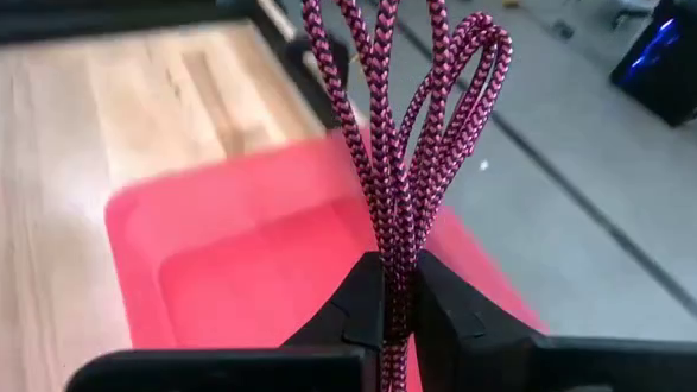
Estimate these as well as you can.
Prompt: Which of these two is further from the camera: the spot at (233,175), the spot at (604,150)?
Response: The spot at (604,150).

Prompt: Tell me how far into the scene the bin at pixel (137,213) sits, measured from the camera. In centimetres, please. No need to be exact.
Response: 23 cm.

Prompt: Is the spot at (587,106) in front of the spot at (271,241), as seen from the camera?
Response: No.

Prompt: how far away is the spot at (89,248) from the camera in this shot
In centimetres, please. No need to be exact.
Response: 27 cm.

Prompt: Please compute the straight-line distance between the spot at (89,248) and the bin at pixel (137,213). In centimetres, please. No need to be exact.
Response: 7 cm.

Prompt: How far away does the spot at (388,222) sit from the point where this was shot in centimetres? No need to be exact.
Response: 9 cm.

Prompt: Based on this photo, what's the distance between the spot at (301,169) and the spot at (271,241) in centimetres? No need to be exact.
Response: 6 cm.

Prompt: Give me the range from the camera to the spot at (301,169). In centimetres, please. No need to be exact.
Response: 29 cm.

